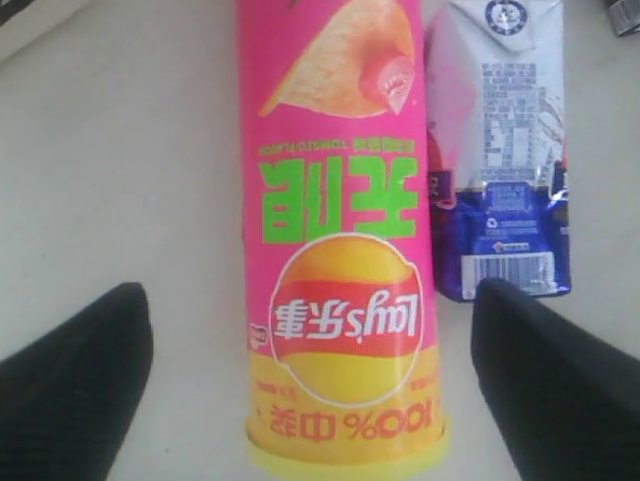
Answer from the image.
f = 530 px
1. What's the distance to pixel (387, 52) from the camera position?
16.2 centimetres.
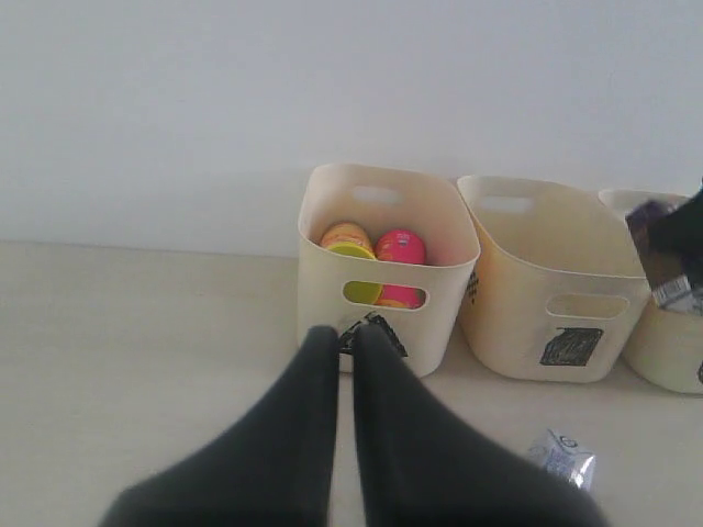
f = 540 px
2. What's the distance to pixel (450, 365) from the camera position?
58.6 centimetres.
